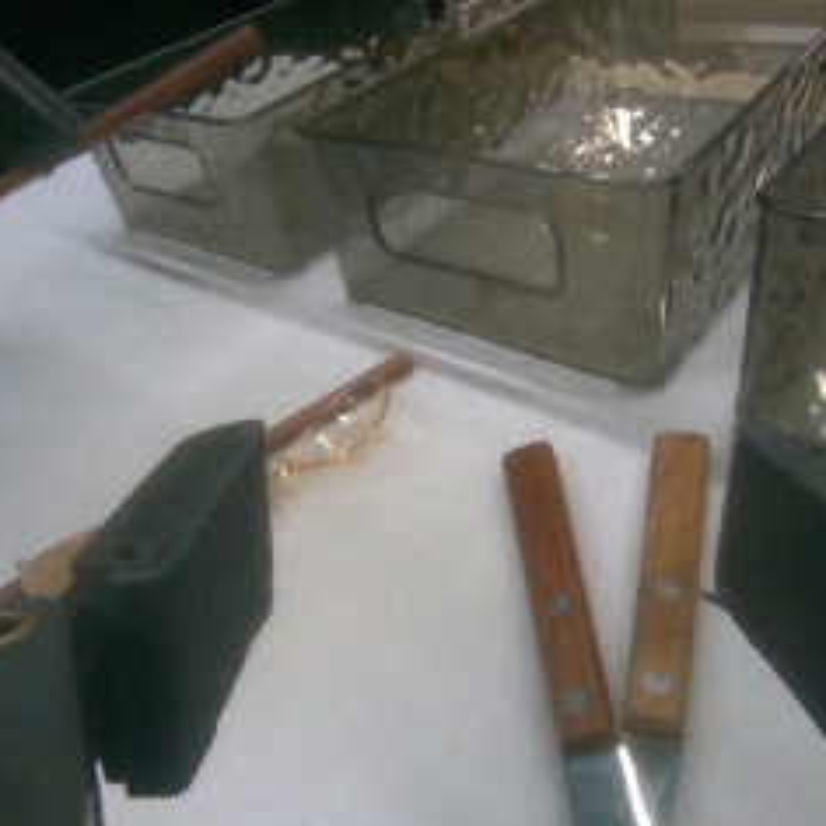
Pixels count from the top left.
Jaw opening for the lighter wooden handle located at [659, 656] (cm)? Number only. 1.3
